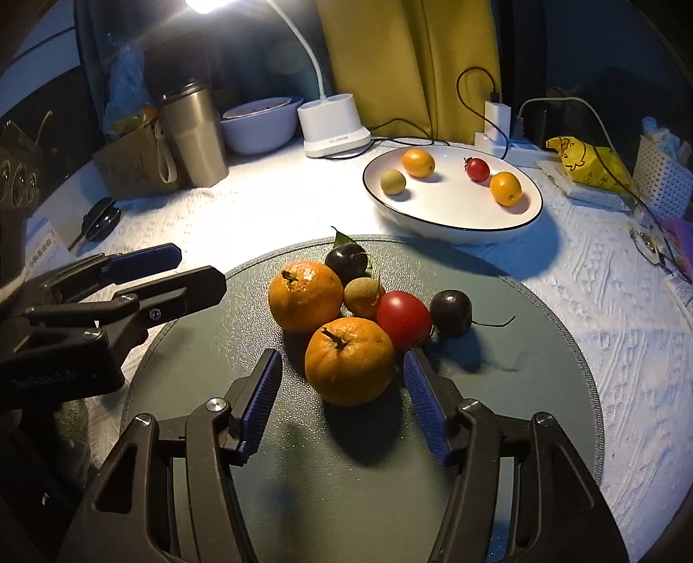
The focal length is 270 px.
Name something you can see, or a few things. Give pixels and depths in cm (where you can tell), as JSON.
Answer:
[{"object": "round grey-green mat", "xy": [367, 475], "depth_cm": 9.7}, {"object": "yellow bag", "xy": [584, 164]}, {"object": "red tomato", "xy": [403, 318], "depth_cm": 12.7}, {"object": "white plate", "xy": [455, 216], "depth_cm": 21.2}, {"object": "bigger orange", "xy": [305, 294], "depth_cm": 13.5}]

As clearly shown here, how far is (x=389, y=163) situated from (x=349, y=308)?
0.612 ft

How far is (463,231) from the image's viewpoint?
0.163m

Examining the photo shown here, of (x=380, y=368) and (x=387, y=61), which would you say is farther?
(x=387, y=61)

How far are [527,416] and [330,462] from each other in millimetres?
102

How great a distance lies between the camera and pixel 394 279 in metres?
0.177

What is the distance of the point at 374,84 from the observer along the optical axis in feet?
1.042

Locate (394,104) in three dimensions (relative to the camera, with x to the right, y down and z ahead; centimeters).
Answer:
(7.9, -27.7, 33.8)

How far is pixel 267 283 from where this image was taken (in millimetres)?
191

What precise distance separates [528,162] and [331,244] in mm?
303

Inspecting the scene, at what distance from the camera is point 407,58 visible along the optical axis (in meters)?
0.261

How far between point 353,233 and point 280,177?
0.161 m

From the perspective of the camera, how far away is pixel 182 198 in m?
0.323

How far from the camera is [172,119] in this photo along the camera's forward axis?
24.3cm

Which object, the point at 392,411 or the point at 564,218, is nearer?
the point at 392,411

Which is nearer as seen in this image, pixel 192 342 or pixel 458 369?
pixel 458 369

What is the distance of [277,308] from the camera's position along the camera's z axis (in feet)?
0.453

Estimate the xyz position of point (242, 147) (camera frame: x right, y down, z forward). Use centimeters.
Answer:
(-15.6, -21.3, 35.7)
